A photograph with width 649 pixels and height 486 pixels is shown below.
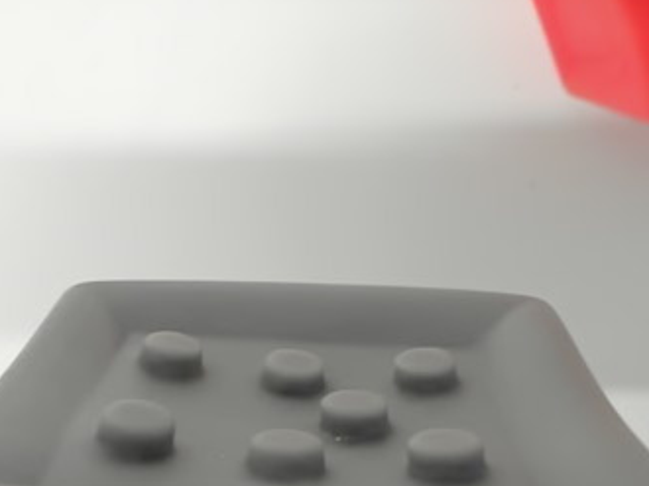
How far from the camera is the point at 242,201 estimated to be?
209 mm

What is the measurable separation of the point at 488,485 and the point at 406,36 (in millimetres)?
139

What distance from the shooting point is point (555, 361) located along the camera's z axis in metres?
0.095

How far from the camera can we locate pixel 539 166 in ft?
0.680

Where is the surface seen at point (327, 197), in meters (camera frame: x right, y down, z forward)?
(0.001, -0.009, 0.209)

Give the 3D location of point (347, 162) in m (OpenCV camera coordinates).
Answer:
(0.005, -0.017, 0.207)

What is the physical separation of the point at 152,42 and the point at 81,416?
13.2 centimetres

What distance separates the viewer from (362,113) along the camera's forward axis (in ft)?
0.672

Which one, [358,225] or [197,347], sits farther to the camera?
[358,225]

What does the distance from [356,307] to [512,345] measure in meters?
0.016

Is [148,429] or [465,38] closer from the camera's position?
[148,429]

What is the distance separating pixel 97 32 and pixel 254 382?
129mm

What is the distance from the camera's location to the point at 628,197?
0.209 metres

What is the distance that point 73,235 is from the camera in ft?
0.692

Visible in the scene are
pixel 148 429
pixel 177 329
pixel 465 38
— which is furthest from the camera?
pixel 465 38

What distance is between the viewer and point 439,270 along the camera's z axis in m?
0.212

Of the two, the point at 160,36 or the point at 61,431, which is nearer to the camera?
the point at 61,431

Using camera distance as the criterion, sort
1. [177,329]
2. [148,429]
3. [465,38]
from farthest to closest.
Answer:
[465,38] > [177,329] > [148,429]

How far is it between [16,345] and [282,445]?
155 millimetres

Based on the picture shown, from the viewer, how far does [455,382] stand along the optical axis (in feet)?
0.306

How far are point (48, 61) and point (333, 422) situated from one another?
14.3 centimetres

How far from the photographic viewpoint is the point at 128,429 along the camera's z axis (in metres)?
0.077

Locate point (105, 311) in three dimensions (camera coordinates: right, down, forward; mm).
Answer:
(-23, 7, 103)
